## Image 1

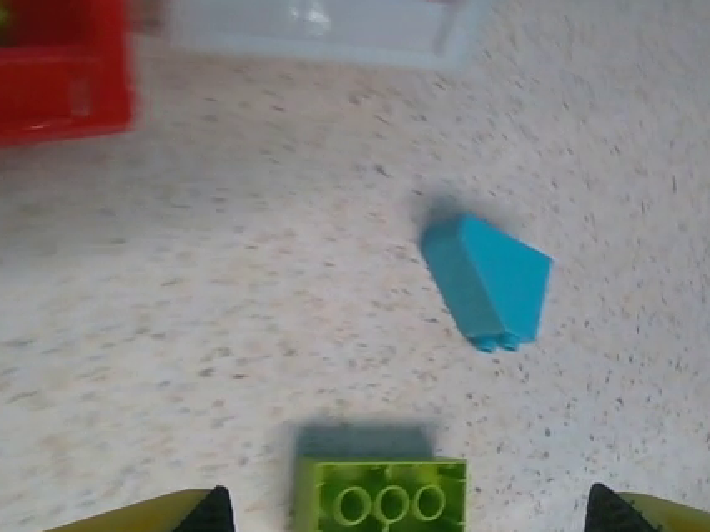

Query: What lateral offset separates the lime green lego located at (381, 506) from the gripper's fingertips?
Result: 0.4 inches left to line up with the lime green lego located at (381, 506).
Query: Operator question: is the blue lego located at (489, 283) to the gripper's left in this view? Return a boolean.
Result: False
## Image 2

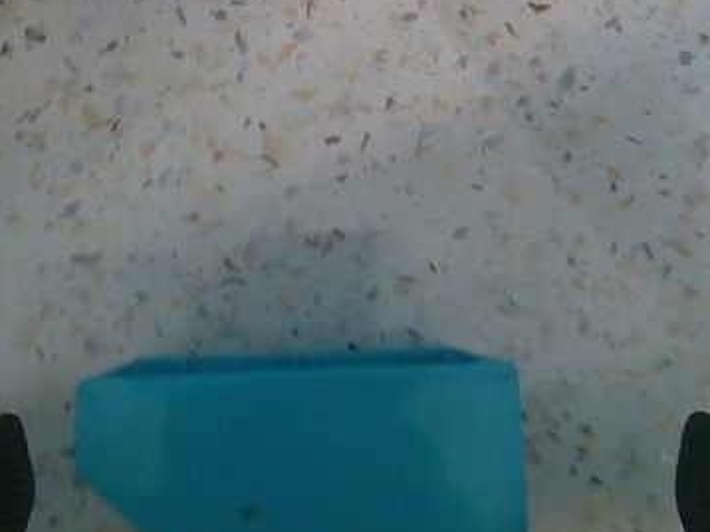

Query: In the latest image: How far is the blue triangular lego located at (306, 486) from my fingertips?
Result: Looks like 0.5 inches.
